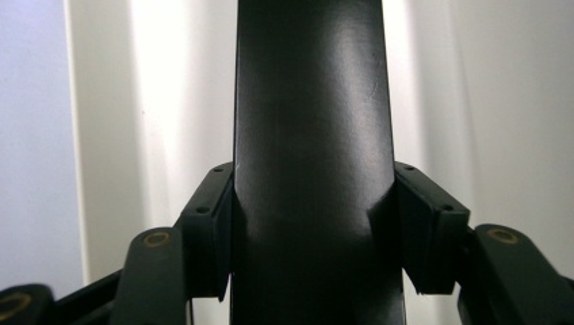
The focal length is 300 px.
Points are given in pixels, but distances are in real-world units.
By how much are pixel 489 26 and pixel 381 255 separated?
162 millimetres

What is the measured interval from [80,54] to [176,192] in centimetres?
7.7

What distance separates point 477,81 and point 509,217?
81 mm

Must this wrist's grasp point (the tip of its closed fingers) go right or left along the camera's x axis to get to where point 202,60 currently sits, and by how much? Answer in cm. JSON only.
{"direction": "left", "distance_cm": 5.4}

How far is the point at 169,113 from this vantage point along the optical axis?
0.157m

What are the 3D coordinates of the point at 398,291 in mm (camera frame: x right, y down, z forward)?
(30, 34, 77)

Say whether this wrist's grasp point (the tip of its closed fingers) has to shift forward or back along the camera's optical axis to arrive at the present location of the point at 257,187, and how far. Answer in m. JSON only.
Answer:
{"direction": "back", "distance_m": 0.031}

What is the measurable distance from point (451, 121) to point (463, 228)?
0.409ft

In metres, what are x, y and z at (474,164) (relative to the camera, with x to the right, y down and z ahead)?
(0.108, 0.001, 0.168)

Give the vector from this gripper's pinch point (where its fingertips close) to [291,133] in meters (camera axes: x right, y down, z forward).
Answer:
(-0.007, -0.015, -0.029)

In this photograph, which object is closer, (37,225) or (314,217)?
(314,217)

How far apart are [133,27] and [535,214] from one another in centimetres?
24.9

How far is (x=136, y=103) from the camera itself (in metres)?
0.154

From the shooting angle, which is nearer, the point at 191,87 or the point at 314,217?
the point at 314,217

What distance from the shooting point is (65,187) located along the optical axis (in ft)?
0.504

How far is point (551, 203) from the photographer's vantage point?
0.562 ft

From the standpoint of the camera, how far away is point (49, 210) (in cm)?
15.3

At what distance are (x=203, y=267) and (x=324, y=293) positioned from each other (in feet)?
0.101

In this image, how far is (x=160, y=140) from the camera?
6.14 inches

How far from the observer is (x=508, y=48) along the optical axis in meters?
0.167

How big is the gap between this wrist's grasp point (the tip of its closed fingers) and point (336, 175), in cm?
3.3

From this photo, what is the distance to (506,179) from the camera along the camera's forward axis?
16.8 cm

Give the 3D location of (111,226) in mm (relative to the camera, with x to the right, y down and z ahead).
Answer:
(-82, 30, 138)

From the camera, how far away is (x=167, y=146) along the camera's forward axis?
0.513ft
